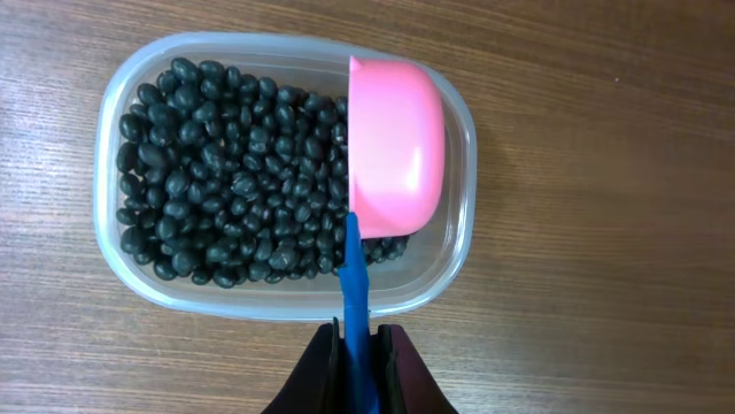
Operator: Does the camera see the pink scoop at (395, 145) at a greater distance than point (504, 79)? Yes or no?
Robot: No
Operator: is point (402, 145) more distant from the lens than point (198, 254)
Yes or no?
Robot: No
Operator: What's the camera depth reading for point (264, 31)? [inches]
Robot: It's about 8.9 in away.
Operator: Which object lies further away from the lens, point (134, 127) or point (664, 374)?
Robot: I think point (664, 374).
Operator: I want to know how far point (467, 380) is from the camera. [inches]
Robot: It's 10.0 in away.
